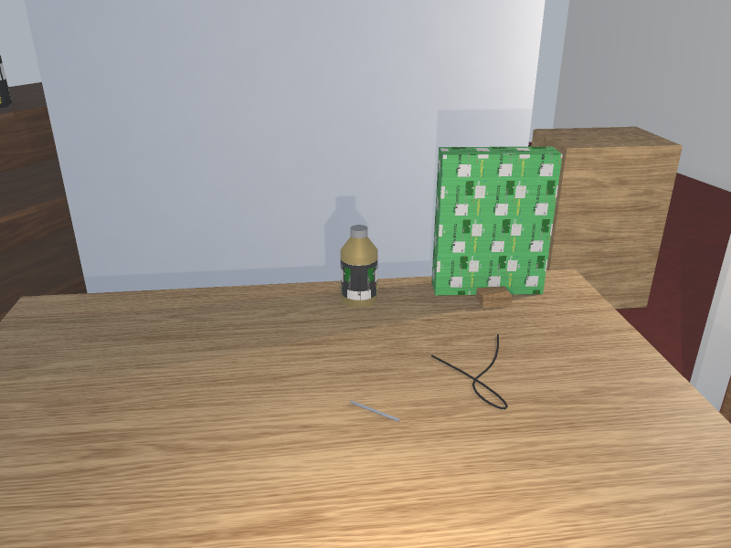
Measured from the camera, the bottle seen at (359,269) is 1045 millimetres away.
Taking depth into account, the box seen at (493,218) and the bottle seen at (359,269) are 247 millimetres apart.
Along the camera's viewing axis, the box seen at (493,218) is 1057 millimetres out.
Judging by eye, point (302,518) is 654 millimetres from the camera.
The picture puts point (102,328) at a depth of 1011 millimetres.
The distance from the camera to point (549,192) is 1040 millimetres.
